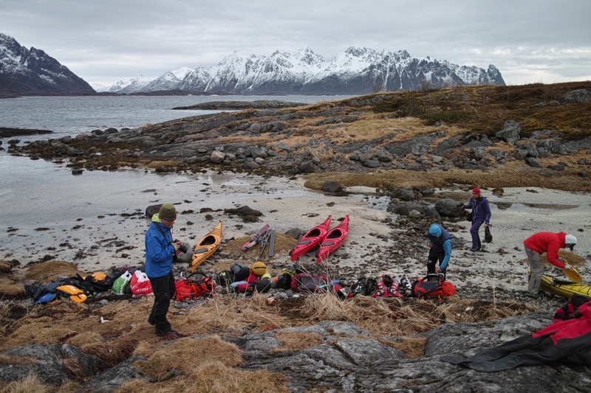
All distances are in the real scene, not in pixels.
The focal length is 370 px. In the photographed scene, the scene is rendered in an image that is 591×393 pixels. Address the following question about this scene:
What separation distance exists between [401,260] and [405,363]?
880 cm

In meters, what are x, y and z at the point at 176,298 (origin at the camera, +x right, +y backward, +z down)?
(-3.25, -10.19, 2.79)

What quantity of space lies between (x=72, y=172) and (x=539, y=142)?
38490mm

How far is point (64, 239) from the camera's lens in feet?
54.0

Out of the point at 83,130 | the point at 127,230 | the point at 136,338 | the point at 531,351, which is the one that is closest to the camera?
the point at 531,351

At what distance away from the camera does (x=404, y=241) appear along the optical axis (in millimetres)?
15047

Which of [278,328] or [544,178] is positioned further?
[544,178]

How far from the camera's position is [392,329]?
7379 mm

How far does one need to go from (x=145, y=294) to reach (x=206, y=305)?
2474 mm

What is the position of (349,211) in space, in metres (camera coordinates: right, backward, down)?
(2.78, -19.08, 0.76)

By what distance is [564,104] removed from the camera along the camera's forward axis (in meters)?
38.5

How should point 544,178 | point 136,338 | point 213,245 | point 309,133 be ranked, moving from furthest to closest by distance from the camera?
1. point 309,133
2. point 544,178
3. point 213,245
4. point 136,338

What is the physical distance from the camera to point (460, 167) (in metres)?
28.2

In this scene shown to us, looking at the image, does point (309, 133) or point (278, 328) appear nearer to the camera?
point (278, 328)

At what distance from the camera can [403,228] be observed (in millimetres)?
16562

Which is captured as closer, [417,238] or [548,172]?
[417,238]

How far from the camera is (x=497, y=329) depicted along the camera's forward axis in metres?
5.44

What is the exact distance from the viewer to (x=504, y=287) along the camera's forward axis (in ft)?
35.2

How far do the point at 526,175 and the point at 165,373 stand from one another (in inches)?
1043

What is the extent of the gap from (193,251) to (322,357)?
9.65 metres

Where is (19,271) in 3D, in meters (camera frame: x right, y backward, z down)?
(-9.89, -13.34, 2.70)

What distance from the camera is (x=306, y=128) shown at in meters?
41.2

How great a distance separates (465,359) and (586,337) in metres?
1.23
